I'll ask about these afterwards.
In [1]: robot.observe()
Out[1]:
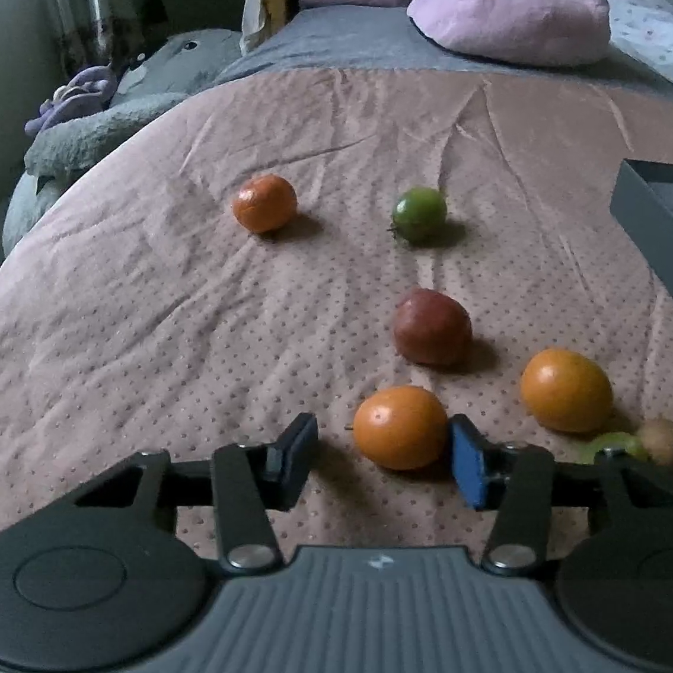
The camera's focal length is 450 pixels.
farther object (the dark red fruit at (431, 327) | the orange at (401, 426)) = dark red fruit
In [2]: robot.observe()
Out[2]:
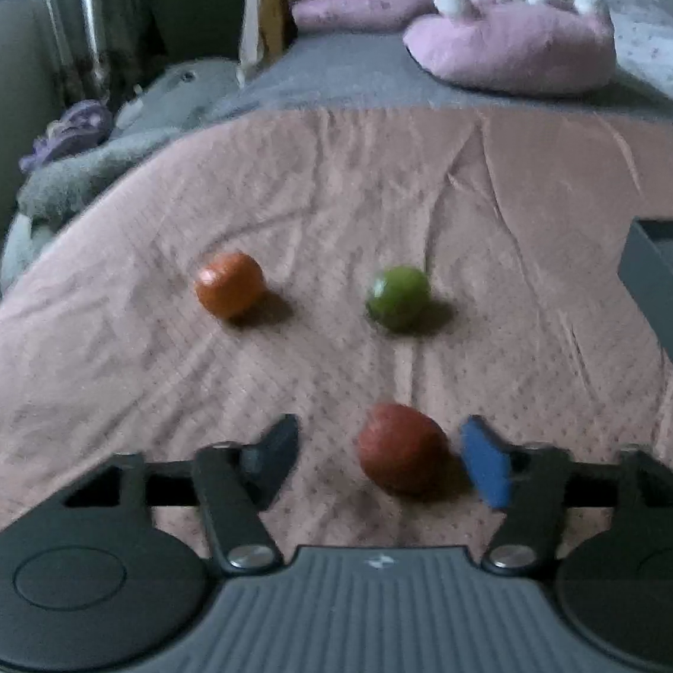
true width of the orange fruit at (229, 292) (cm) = 3.9
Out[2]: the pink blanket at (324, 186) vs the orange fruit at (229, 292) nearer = orange fruit
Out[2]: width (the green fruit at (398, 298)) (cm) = 3.1
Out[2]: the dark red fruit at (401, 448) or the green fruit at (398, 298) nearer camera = dark red fruit
